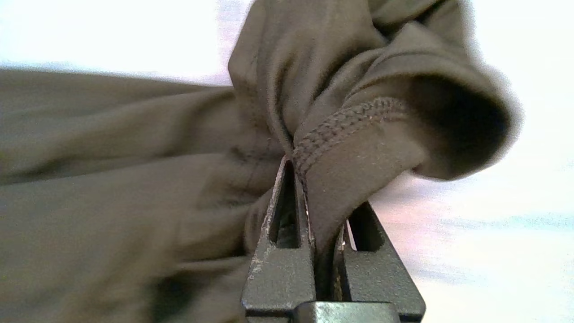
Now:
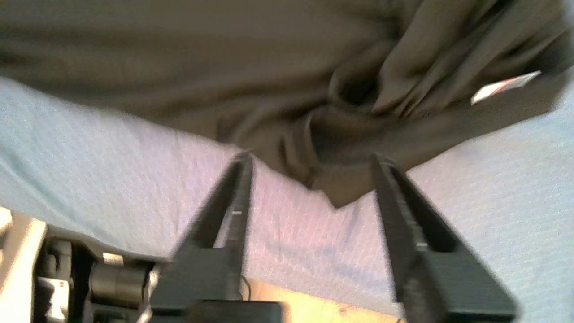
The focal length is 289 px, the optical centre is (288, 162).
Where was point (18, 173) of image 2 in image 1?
out of view
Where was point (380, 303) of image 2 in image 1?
out of view
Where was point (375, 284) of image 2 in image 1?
out of view
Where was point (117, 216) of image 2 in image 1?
out of view
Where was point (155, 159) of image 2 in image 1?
out of view
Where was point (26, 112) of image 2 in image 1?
out of view
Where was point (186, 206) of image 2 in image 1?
out of view
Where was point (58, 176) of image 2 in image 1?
out of view
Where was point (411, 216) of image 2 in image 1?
on the gripper
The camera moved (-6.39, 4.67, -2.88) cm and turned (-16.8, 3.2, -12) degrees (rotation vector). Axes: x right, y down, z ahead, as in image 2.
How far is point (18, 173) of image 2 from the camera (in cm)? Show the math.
Same point in image 1: out of view, so can't triangulate
Estimated depth ≈ 23.9 cm
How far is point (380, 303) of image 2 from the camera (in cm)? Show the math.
Same point in image 1: out of view, so can't triangulate
Estimated depth ≈ 24.9 cm
